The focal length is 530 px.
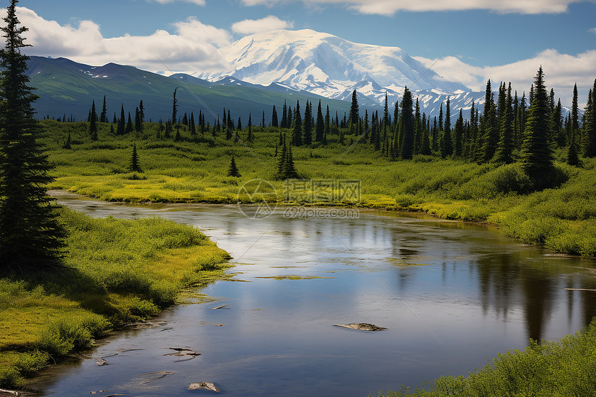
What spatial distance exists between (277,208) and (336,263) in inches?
1424

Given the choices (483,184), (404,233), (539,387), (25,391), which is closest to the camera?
(539,387)

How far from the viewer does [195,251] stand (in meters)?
34.1

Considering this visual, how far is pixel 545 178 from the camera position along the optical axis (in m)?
62.5

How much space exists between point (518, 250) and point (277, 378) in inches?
1097

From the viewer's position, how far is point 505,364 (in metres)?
13.3

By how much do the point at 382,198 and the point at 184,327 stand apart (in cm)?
5632

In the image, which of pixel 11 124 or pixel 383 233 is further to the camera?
pixel 383 233

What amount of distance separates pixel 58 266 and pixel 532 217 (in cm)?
3917

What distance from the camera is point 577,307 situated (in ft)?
76.3

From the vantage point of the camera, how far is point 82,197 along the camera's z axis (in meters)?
79.6

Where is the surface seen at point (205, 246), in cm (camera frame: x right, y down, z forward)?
(-626, 326, 3631)

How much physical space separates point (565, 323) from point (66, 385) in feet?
59.3

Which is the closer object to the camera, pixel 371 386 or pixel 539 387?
pixel 539 387

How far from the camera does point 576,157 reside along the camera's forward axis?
7446 cm

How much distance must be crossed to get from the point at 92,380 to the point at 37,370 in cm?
186

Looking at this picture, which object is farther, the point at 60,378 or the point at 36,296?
the point at 36,296

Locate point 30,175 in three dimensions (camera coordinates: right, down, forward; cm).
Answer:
(-1104, -95, 2211)

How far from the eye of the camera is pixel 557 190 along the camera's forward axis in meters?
54.7

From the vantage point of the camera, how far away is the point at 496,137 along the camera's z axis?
7979cm

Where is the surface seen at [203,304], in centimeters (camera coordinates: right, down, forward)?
(-414, 468, 2350)

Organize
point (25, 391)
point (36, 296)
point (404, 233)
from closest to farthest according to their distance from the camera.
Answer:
1. point (25, 391)
2. point (36, 296)
3. point (404, 233)

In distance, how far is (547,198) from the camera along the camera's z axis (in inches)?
2085
